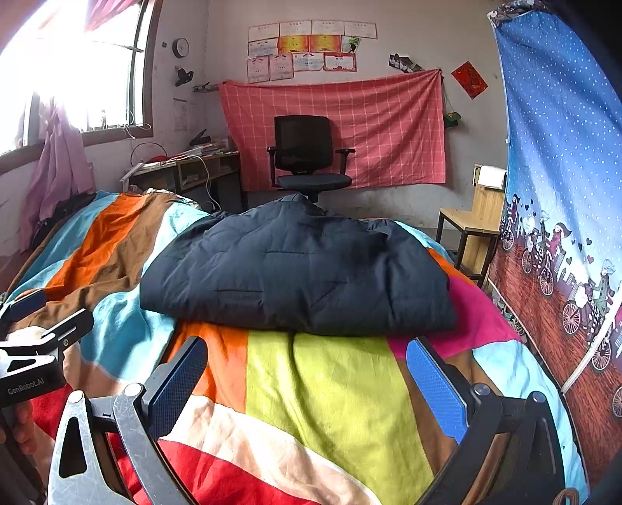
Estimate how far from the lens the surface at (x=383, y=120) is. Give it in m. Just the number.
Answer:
1.641
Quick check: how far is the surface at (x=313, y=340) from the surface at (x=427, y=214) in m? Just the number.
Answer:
2.128
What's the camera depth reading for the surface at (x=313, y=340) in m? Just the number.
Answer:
0.326
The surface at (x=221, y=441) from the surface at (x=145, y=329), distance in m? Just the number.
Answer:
0.260
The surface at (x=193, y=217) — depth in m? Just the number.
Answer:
0.685
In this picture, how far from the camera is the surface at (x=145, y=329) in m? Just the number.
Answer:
0.356
